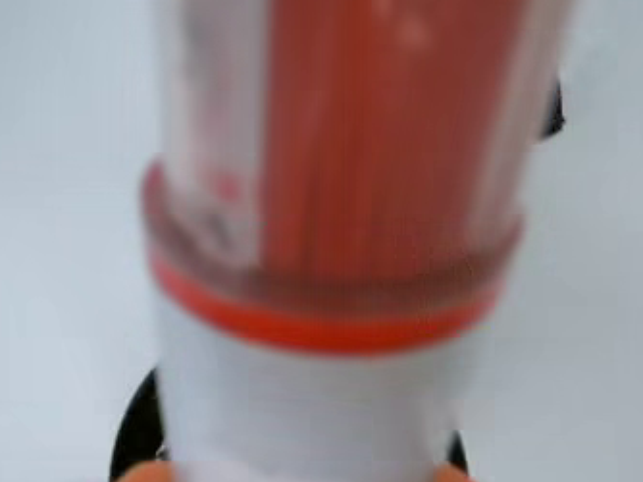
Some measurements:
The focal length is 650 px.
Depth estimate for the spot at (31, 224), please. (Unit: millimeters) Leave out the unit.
273
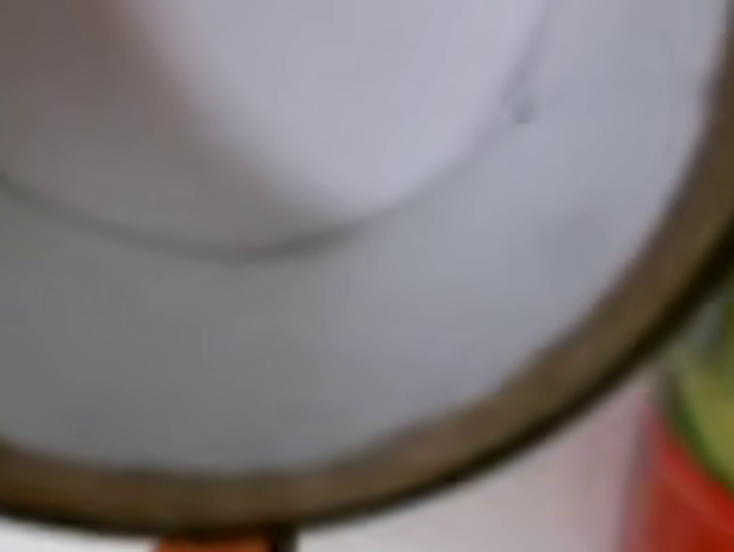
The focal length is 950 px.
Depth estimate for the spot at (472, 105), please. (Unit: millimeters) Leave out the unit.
53
